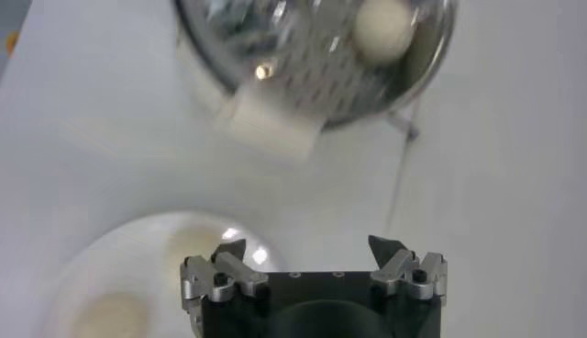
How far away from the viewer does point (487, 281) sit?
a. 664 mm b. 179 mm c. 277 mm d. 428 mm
a
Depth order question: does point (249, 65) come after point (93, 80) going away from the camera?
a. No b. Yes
a
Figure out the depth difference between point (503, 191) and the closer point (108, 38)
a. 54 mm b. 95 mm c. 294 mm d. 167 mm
c
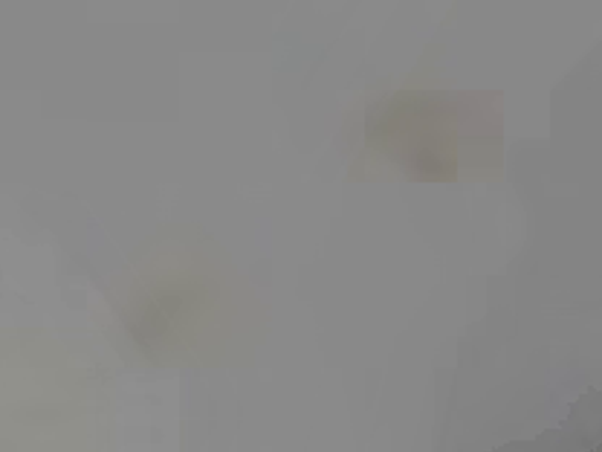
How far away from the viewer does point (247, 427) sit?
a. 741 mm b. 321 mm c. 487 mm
a
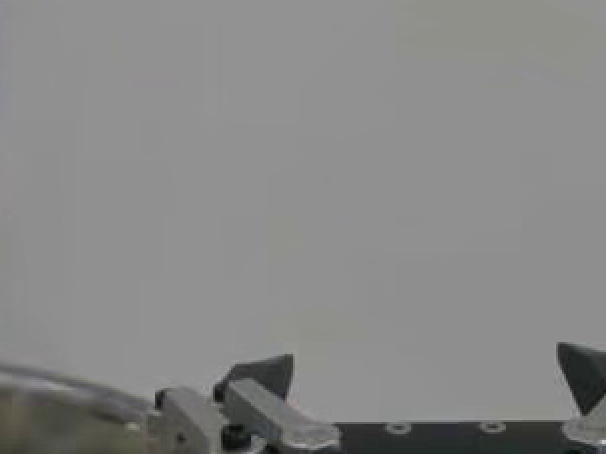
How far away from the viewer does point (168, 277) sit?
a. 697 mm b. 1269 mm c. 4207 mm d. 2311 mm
a
